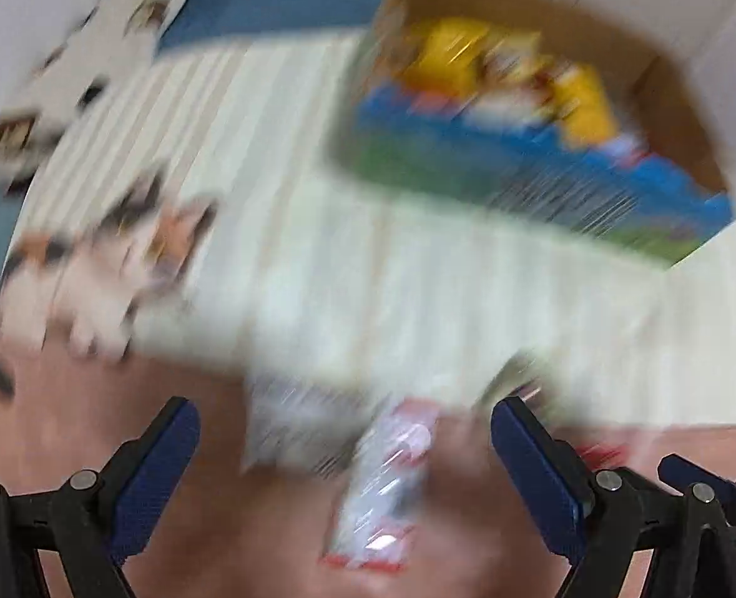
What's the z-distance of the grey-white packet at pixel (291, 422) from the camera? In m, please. 0.245m.
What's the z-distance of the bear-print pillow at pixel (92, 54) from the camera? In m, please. 0.683m.
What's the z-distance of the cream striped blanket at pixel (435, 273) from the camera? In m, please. 0.282m.
